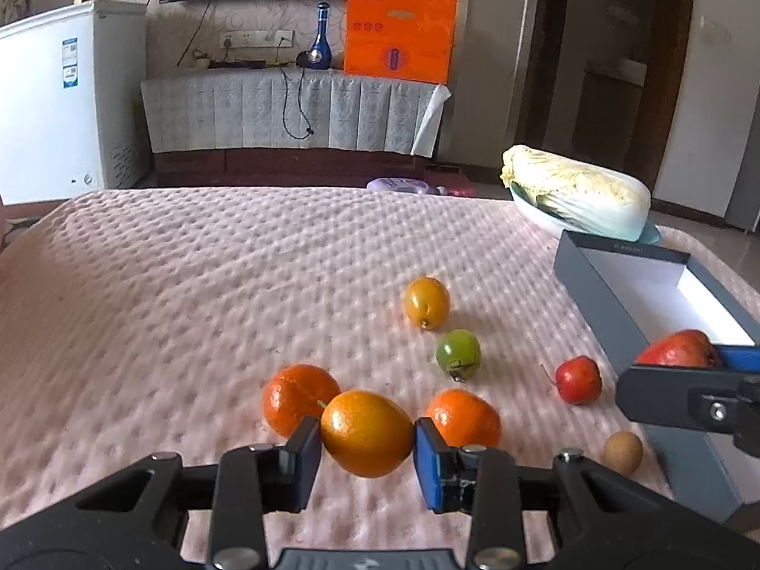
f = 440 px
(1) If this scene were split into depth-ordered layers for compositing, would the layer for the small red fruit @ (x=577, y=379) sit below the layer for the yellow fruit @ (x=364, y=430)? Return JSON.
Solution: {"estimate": "yes"}
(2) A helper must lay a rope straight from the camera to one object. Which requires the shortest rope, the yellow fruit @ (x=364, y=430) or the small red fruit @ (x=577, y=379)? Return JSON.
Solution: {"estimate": "the yellow fruit"}
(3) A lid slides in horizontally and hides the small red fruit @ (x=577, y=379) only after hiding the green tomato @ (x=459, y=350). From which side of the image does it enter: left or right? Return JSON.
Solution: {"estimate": "left"}
